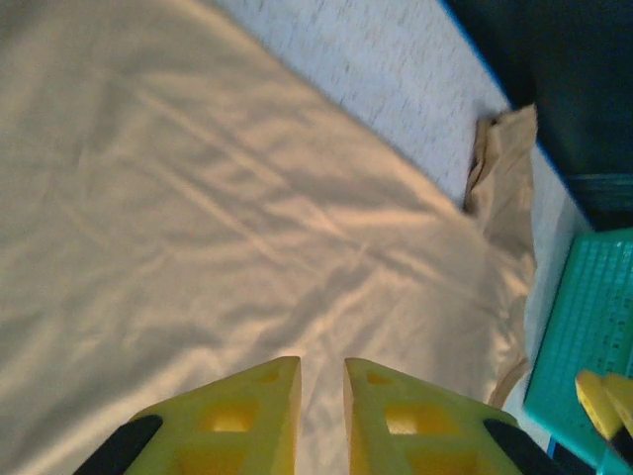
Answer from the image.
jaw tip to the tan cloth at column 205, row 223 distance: 13.4cm.
